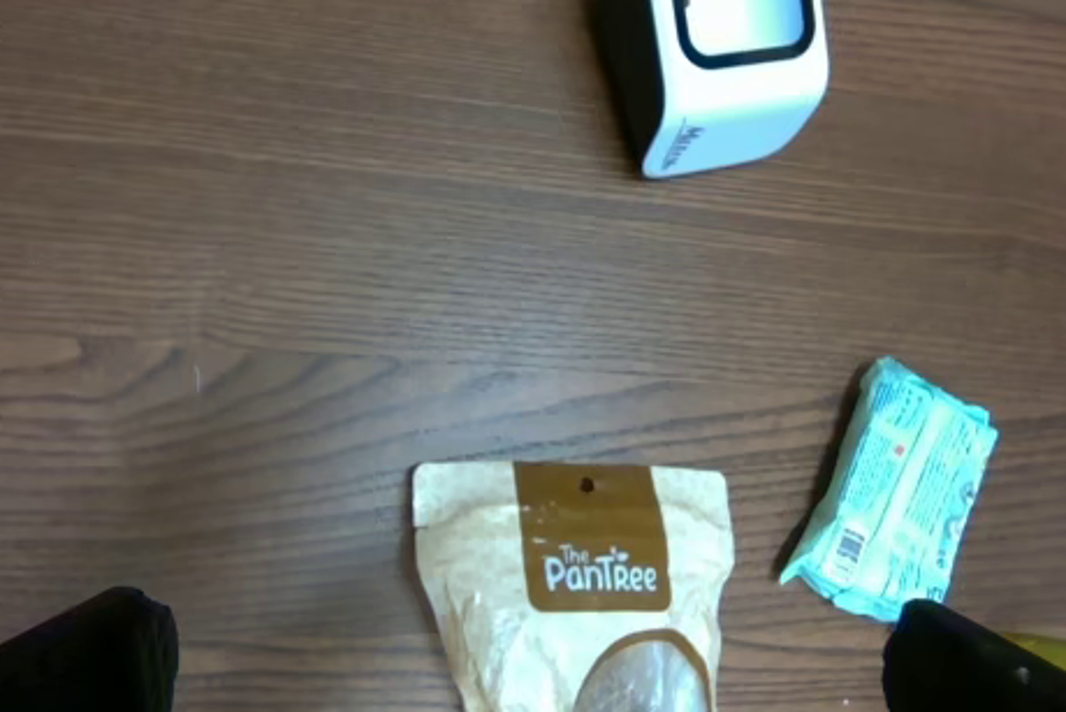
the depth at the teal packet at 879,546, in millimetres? Looks like 359 millimetres.
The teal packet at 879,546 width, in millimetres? Approximately 72 millimetres.
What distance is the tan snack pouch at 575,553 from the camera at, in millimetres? Looks like 315 millimetres.
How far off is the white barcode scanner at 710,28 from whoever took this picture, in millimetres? About 332 millimetres from the camera.
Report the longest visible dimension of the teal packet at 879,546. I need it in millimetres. Roughly 118 millimetres at its longest.
